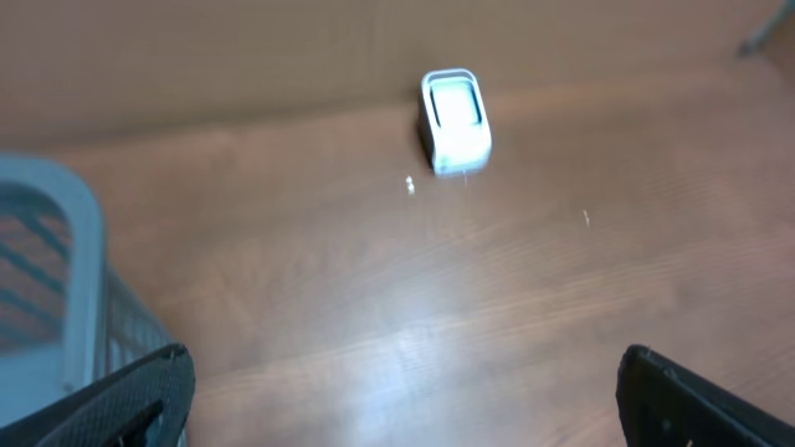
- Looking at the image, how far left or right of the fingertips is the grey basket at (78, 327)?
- left 0.171 m
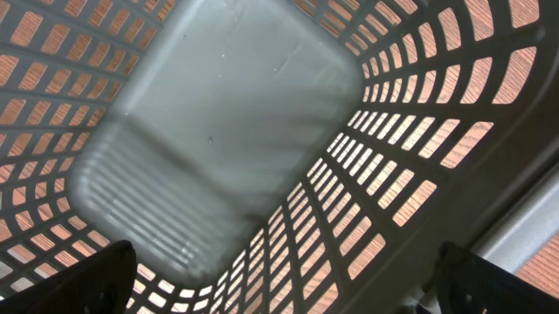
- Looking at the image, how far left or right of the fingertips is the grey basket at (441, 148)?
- right 0.084 m
